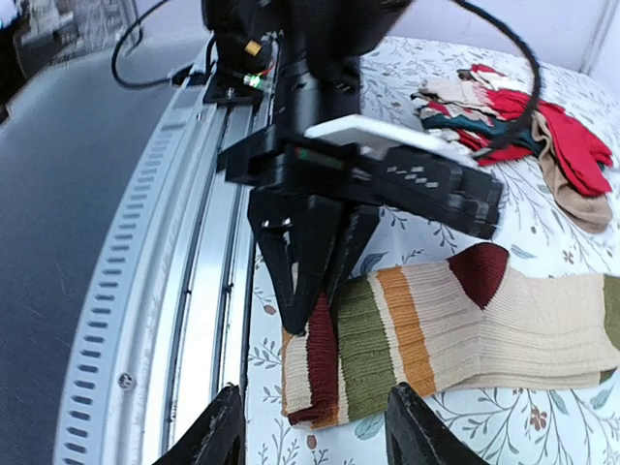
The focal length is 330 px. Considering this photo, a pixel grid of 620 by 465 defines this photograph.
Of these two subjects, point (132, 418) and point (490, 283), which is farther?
point (490, 283)

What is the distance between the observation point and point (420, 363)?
0.171 metres

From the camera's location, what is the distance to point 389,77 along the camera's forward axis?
1.330 feet

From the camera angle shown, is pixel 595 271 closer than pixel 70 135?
Yes

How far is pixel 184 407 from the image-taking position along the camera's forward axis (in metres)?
0.167

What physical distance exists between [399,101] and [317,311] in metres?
0.292

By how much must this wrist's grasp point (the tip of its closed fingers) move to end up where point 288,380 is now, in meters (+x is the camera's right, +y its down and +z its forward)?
(-0.014, 0.027, 0.069)

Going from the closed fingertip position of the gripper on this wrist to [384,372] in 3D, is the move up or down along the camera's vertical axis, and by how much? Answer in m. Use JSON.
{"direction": "down", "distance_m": 0.027}

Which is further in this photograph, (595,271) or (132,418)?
(595,271)

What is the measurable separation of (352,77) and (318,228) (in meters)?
0.096

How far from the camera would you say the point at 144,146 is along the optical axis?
313 millimetres

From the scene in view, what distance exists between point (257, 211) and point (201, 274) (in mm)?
69

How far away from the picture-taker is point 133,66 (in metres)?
0.460

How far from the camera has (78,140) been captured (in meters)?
0.331

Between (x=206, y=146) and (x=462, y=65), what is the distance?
1.374 feet

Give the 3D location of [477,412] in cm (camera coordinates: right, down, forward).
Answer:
(10.1, 11.1, 16.3)

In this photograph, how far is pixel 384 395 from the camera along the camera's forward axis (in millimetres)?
164

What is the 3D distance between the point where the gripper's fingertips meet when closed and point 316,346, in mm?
77

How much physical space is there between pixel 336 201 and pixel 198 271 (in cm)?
12.0

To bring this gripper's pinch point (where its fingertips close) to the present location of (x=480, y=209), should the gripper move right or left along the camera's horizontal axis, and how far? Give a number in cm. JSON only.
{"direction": "right", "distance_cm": 5.5}

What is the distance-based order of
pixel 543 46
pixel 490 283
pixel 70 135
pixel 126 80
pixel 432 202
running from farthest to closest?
pixel 543 46
pixel 126 80
pixel 70 135
pixel 490 283
pixel 432 202

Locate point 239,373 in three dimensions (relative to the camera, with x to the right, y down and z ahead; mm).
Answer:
(-43, 86, 182)

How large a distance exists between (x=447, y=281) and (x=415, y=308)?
3.2cm

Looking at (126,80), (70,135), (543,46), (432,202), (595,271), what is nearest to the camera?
(432,202)

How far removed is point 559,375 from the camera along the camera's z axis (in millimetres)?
166

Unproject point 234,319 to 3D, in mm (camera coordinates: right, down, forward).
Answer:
(-50, 57, 204)

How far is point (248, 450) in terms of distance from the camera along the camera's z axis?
154mm
